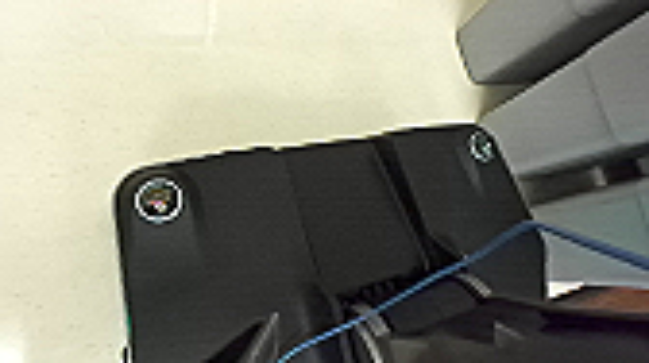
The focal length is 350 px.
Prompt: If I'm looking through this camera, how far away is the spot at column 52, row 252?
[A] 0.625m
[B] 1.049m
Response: [A] 0.625m

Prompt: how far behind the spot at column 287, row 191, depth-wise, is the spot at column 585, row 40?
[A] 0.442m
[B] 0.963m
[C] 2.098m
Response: [A] 0.442m

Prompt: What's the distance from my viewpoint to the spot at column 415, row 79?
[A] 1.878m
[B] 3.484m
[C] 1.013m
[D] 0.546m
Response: [C] 1.013m

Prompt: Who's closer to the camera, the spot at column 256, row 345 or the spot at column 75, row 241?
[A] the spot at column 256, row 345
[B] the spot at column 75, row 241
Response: [A] the spot at column 256, row 345

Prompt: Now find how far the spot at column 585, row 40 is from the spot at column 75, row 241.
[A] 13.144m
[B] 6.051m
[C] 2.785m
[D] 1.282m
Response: [D] 1.282m

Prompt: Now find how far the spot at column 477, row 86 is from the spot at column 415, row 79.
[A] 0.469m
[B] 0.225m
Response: [B] 0.225m

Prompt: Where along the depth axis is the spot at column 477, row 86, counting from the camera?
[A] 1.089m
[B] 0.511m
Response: [A] 1.089m

